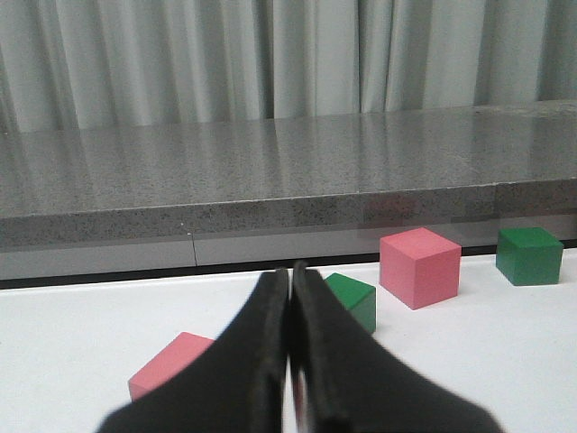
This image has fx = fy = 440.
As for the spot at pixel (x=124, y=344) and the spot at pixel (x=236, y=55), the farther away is the spot at pixel (x=236, y=55).
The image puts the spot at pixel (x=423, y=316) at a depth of 45.8cm.
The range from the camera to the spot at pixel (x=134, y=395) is 31.8cm.
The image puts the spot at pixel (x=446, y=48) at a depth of 115.1cm.
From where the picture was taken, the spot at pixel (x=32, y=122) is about 113.8cm away.
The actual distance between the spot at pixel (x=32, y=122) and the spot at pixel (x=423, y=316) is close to 109.1cm.
